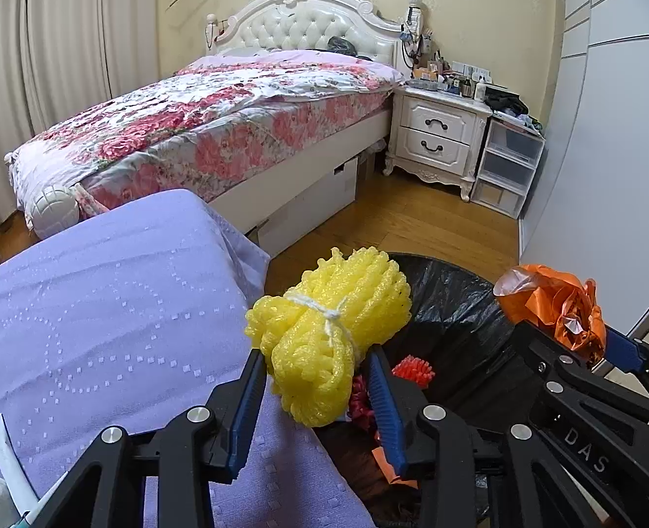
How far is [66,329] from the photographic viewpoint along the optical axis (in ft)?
0.488

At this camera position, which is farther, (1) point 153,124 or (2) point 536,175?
(2) point 536,175

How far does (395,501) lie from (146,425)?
0.192 meters

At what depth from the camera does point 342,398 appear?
9.1 centimetres

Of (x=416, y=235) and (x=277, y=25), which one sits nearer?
(x=416, y=235)

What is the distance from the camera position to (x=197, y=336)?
0.154m

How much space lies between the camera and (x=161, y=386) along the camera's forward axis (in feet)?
0.421

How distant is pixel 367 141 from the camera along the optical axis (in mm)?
1420

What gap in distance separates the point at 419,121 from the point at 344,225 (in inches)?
29.42

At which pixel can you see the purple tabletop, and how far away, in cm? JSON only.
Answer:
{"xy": [81, 325], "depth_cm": 15.2}

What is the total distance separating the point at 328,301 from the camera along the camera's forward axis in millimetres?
109

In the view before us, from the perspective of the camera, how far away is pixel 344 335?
0.332ft

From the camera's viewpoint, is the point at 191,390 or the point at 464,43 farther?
the point at 464,43

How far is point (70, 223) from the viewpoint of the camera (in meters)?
0.353

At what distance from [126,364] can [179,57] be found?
3472 millimetres

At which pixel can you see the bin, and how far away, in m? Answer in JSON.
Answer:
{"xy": [458, 306], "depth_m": 0.299}

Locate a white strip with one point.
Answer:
[10, 458]

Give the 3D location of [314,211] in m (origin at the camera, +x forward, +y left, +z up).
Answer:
(1.246, 0.040, 0.219)

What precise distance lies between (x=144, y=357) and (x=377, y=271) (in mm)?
133

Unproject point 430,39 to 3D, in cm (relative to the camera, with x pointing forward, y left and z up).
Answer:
(142.0, -67.4, 142.4)
